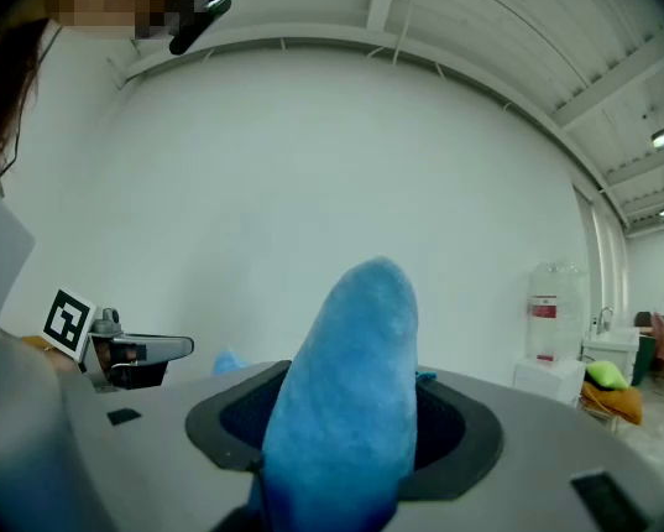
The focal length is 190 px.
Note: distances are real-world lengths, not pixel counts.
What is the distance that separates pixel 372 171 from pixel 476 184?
0.561m

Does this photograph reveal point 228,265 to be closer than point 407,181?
Yes

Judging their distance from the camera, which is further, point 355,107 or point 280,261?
point 355,107

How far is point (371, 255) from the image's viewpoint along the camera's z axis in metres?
0.665

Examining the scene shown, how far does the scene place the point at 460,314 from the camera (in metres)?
0.655

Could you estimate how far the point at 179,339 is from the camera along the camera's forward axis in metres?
0.195

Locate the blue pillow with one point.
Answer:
(357,353)

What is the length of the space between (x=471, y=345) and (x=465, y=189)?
2.351 feet

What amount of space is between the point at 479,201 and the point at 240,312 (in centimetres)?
114.7

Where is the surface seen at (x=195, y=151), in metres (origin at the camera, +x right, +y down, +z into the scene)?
(-0.625, -0.524, 0.679)

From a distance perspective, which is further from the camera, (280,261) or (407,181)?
(407,181)

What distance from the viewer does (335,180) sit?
2.296ft

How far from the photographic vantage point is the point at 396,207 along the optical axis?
0.700 m

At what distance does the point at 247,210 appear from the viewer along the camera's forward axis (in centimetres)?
65.9

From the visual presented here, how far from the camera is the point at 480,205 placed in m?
0.739

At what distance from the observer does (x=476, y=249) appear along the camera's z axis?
0.702 metres

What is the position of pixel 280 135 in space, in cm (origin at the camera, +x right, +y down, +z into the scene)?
(-23.1, -57.3, 71.8)

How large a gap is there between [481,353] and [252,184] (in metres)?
1.192
